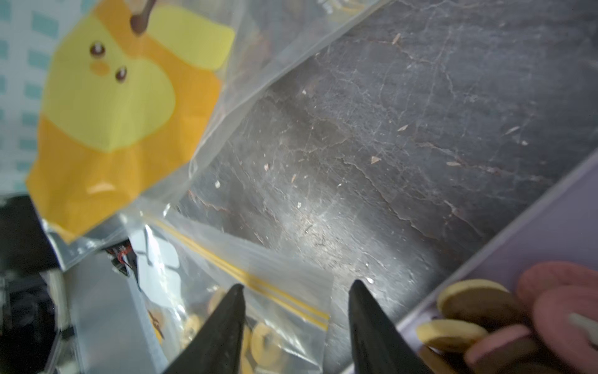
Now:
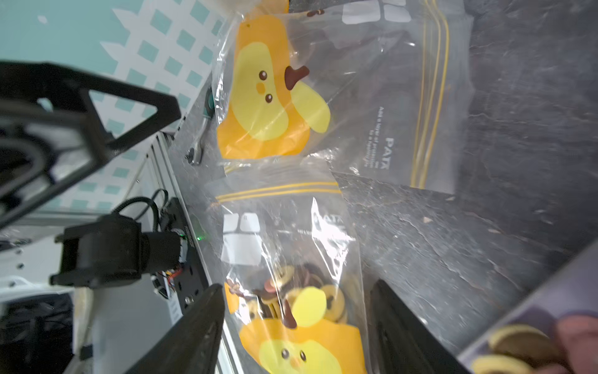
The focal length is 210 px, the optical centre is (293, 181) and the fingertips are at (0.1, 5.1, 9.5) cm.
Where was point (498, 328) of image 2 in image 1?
[449, 285]
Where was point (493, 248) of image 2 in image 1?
[452, 186]
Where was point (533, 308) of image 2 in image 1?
[492, 255]
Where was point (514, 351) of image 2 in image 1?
[465, 312]
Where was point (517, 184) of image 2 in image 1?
[486, 96]
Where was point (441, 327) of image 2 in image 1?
[389, 286]
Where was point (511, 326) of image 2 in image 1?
[464, 282]
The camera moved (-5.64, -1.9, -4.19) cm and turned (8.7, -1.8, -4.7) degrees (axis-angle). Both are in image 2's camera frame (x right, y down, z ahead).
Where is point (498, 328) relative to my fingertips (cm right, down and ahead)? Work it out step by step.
Same point in image 1: (449, 285)
Lens distortion: small
Without the rotation = (449, 285) rotated by (-8.7, 1.8, 4.7) degrees = (464, 347)
Disparity in x = 464 - 498 = -34 px
Pixels from centre = 464 - 293 = 171 px
Depth = (focal length · move right - pixels from centre · move ahead) / disparity = (210 · (-5.64) - 171 · (-4.19)) / (-34) = (-1184.4 - (-716.49)) / (-34) = -467.91 / (-34) = 13.8 cm
Right of the camera ≈ 13.5 cm
Down from the camera ≈ 9.0 cm
From the fingertips = (right, down, depth) - fingertips = (13.5, 9.0, 13.8) - (0.1, 5.1, 9.5) = (13.4, 3.9, 4.3) cm
Between the fingers? no
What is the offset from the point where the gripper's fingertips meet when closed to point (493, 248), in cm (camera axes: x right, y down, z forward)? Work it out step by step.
Same point in image 1: (452, 186)
Lens distortion: small
Without the rotation = (452, 186) rotated by (-8.7, 1.8, 4.7) degrees = (464, 233)
Disparity in x = 464 - 493 = -29 px
Pixels from centre = 464 - 293 = 171 px
Depth = (focal length · move right - pixels from centre · move ahead) / disparity = (210 · (-5.64) - 171 · (-4.19)) / (-29) = (-1184.4 - (-716.49)) / (-29) = -467.91 / (-29) = 16.1 cm
Right of the camera ≈ 15.4 cm
Down from the camera ≈ 4.8 cm
From the fingertips = (right, down, depth) - fingertips = (15.4, 4.8, 16.1) - (0.1, 5.1, 9.5) = (15.3, -0.3, 6.6) cm
Between the fingers? no
